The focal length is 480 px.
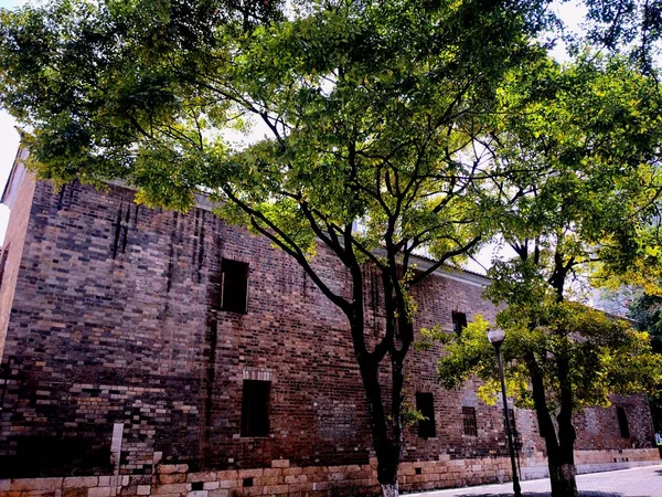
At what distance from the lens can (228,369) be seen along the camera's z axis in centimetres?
1123

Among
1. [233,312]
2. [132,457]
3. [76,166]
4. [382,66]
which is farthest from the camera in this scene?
[233,312]

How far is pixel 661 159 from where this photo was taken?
8141mm

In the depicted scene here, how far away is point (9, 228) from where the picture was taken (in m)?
12.0

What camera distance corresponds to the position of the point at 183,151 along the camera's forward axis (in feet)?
26.6

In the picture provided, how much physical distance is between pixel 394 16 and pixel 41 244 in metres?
7.96

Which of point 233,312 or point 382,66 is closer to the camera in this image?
point 382,66

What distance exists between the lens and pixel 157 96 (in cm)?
715

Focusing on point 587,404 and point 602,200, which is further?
point 587,404

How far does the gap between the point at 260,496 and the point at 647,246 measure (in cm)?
972

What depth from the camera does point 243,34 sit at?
24.1 ft

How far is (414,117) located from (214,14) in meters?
3.68

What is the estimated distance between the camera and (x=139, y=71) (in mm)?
7227

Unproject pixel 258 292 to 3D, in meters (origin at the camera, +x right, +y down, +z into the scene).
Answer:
(-1.86, 1.12, 12.36)

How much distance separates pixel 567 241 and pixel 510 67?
6591 mm

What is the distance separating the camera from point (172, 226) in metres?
11.4

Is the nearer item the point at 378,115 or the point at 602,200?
the point at 378,115

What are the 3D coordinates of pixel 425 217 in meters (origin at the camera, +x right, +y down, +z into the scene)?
(1.86, -0.62, 9.47)

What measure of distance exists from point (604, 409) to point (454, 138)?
17.4 metres

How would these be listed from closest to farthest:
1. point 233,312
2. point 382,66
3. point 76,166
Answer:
point 382,66 < point 76,166 < point 233,312

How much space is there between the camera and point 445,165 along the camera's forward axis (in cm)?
1012

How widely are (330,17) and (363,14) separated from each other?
1.01m

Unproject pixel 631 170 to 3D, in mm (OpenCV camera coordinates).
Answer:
(5278, -1365, 8414)
